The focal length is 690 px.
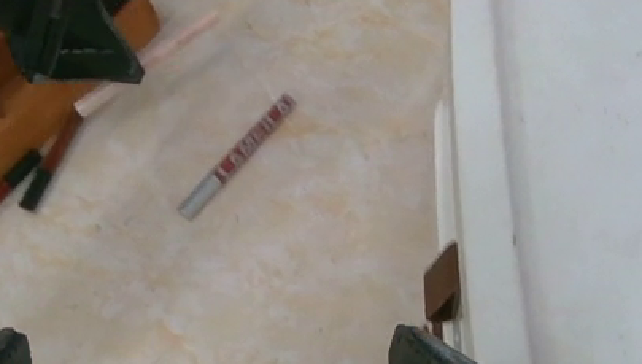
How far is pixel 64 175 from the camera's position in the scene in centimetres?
57.6

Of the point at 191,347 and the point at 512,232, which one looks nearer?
the point at 512,232

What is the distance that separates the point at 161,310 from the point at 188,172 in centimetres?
12.2

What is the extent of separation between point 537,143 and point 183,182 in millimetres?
359

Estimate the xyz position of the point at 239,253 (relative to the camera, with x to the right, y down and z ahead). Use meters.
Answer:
(-0.063, 0.054, 0.517)

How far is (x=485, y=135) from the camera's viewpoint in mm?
247

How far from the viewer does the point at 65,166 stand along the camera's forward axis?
581mm

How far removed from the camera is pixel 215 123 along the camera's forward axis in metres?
0.586

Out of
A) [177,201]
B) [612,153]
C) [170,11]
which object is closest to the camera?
[612,153]

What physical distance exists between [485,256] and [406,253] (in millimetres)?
279

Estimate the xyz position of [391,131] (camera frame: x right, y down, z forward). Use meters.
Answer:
(0.053, -0.039, 0.558)

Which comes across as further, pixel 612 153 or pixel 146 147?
pixel 146 147

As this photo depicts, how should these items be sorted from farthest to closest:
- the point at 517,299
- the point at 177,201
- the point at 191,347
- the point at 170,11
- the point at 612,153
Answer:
the point at 170,11 → the point at 177,201 → the point at 191,347 → the point at 612,153 → the point at 517,299

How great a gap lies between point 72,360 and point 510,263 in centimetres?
37.5

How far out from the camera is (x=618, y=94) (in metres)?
0.260

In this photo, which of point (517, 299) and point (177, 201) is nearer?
point (517, 299)

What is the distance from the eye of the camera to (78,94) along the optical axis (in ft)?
1.971

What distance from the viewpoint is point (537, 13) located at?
284mm

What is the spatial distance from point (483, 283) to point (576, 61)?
0.330 feet

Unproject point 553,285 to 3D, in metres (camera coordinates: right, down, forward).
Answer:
(0.072, 0.033, 0.225)

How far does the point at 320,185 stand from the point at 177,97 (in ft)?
0.529

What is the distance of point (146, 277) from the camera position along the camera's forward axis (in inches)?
20.30

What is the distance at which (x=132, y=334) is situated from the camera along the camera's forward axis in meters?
0.491
